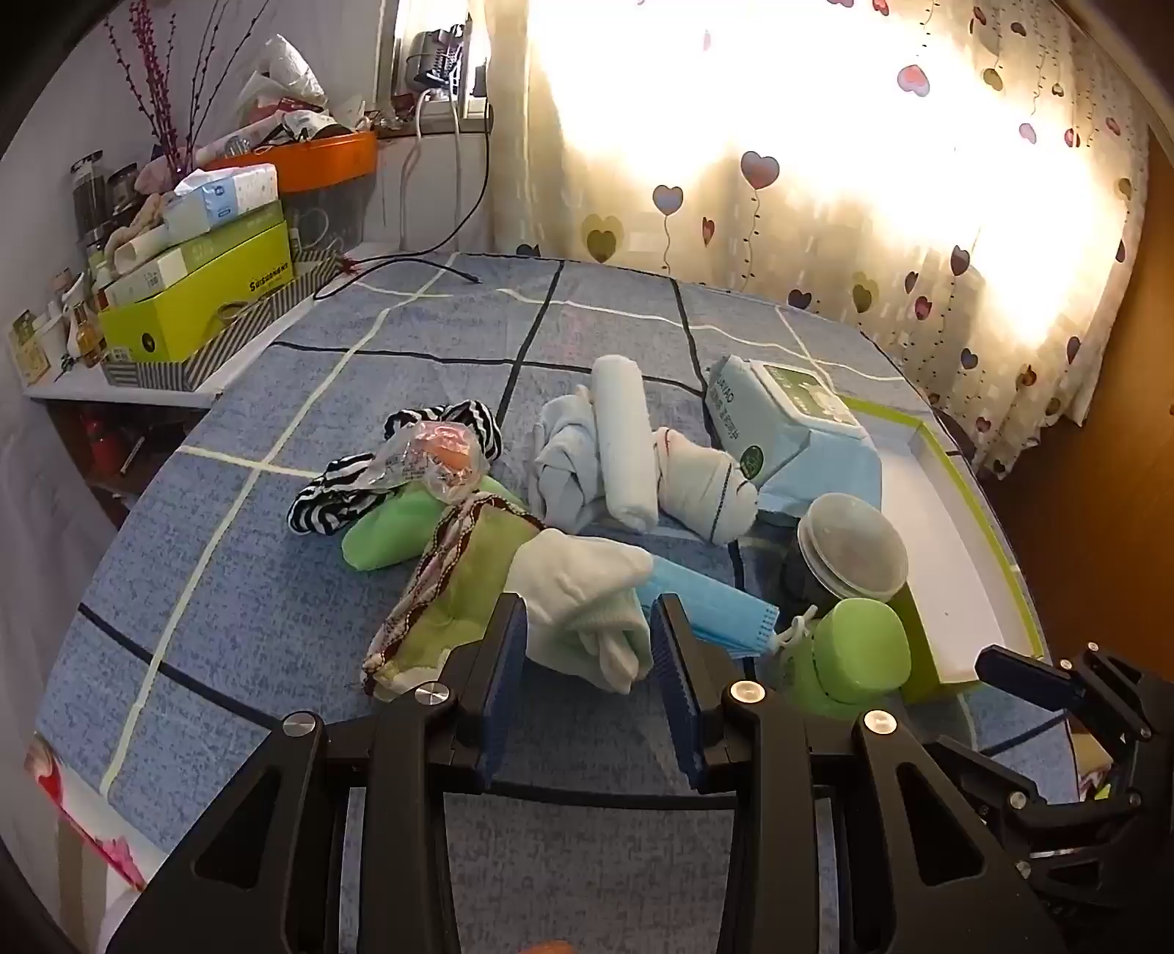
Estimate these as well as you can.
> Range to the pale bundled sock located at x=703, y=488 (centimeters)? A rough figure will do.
25 centimeters from the camera.
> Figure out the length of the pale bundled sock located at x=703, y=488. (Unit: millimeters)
69 millimeters end to end.
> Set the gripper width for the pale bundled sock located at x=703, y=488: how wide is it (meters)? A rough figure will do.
About 0.05 meters across.
